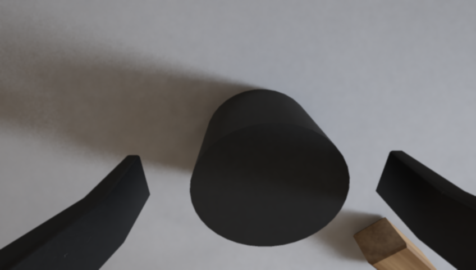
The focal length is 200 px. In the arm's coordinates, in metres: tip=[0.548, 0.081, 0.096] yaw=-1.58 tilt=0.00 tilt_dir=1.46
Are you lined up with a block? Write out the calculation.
Block: at (390, 248)
Going straight down, the gripper lands at: (256, 136)
Offset right in the image: about 0.086 m
Offset up in the image: about -0.072 m
Image right, in the arm's axes = (cos(yaw), sin(yaw)) = (cos(-1.58), sin(-1.58)) = (-0.009, -1.000)
Image up, in the arm's axes = (-sin(yaw), cos(yaw)) = (1.000, -0.009)
Move = offset right * image right + offset up * image up = 0.086 * (-0.009, -1.000) + (-0.072) * (1.000, -0.009) = (-0.073, -0.085) m
Goal = tip + move = (0.548, 0.081) + (-0.073, -0.085) = (0.475, -0.004) m
Length of the move = sqrt((-0.073)^2 + (-0.085)^2) = 0.112 m
Lined up (within 0.02 m)? 0.112 >= 0.02, so no
